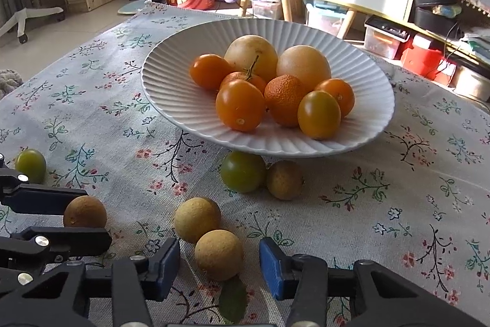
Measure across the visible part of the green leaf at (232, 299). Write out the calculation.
Real size ≈ 1.2 cm
Endpoints: (218, 299), (247, 300)
Size in pixels = √((247 − 218)² + (300 − 299)²) = 29 px
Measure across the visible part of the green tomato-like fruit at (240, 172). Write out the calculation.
Real size ≈ 2.2 cm
Endpoints: (220, 168), (266, 177)
Size in pixels = √((266 − 220)² + (177 − 168)²) = 47 px
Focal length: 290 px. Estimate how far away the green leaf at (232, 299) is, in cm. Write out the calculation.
Distance from the camera = focal length × real size / size in pixels = 290 × 1.2 / 29 = 12.0 cm
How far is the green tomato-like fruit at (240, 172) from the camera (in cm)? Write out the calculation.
Distance from the camera = focal length × real size / size in pixels = 290 × 2.2 / 47 = 13.6 cm
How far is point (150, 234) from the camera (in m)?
0.130
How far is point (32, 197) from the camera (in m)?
0.110
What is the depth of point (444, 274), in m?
0.107
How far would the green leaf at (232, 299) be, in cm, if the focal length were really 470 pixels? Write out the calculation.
Distance from the camera = focal length × real size / size in pixels = 470 × 1.2 / 29 = 19.4 cm
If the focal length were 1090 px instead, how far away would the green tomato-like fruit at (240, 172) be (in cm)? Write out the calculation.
Distance from the camera = focal length × real size / size in pixels = 1090 × 2.2 / 47 = 51.0 cm
